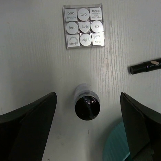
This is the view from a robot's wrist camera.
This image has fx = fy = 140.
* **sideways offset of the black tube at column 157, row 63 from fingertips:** right 11.7 centimeters
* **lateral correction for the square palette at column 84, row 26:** left
